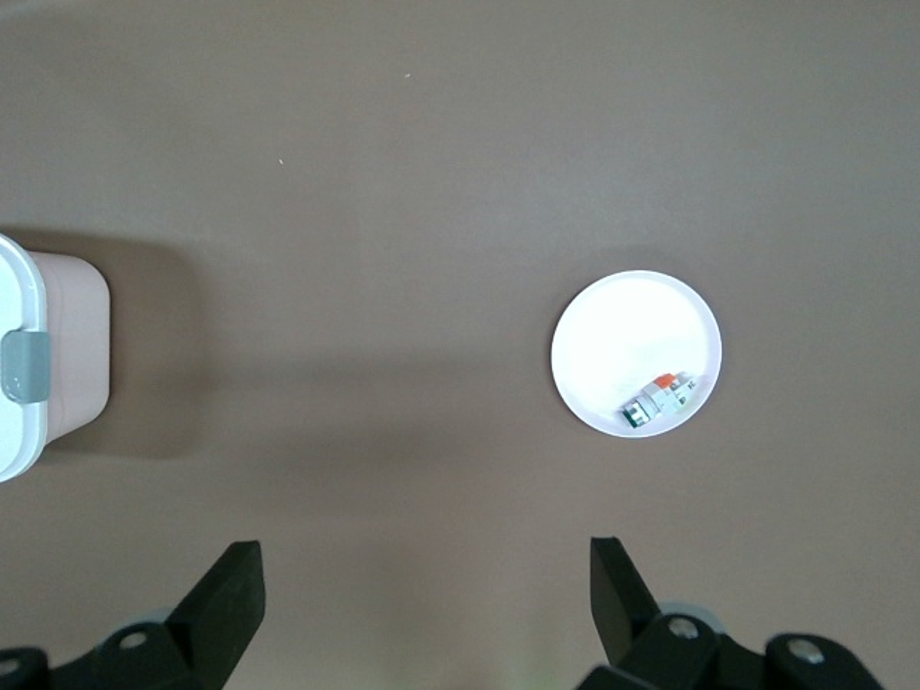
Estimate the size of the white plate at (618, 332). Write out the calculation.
Physical span: about 18.8 cm
Edges: (551, 354), (722, 354)
Span in the image = 722 - 551 = 171 px
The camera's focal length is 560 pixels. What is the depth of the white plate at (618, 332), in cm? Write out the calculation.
Depth = focal length * physical span / span in the image = 560 * 18.8 / 171 = 61.6 cm
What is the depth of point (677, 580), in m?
0.658
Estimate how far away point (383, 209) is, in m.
0.616
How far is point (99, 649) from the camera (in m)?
0.101
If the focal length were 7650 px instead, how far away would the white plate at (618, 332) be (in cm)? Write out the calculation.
Depth = focal length * physical span / span in the image = 7650 * 18.8 / 171 = 841.1 cm
